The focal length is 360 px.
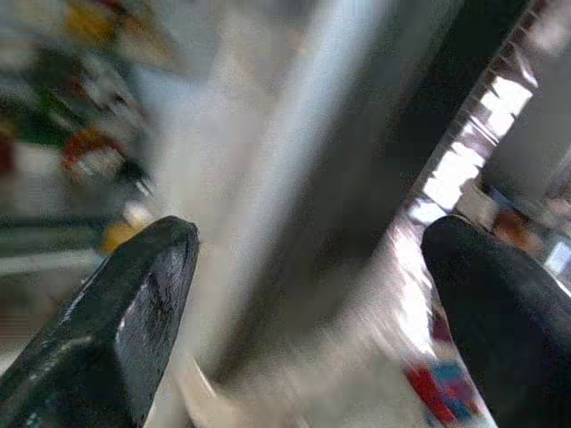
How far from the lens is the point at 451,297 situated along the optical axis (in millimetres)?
87

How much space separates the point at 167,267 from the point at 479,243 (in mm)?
68

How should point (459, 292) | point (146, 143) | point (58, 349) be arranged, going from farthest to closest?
point (146, 143) > point (459, 292) > point (58, 349)

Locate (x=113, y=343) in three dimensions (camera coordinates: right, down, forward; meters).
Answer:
(-0.027, 0.021, 0.058)

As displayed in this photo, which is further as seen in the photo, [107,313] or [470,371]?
[470,371]

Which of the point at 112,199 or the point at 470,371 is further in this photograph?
the point at 112,199

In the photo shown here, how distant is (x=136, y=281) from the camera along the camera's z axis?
65 millimetres

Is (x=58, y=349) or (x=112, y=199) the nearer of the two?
(x=58, y=349)

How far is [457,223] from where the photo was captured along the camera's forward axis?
0.09 m

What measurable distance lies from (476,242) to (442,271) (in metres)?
0.01

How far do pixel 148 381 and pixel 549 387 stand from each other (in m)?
0.07

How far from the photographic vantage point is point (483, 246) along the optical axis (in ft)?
0.26

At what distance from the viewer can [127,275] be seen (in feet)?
0.22

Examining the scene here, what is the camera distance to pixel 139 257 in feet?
0.23

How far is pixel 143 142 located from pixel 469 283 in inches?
32.60

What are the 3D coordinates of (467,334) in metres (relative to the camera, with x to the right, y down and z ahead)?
(0.041, 0.027, 0.080)

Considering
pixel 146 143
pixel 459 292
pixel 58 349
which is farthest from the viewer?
pixel 146 143

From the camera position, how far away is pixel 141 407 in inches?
2.72

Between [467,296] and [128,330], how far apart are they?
0.228 ft

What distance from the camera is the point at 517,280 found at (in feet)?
0.22

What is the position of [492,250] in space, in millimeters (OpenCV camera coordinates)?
(44, 8, 76)

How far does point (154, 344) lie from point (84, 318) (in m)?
0.02

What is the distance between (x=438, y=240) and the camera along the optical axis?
0.308ft
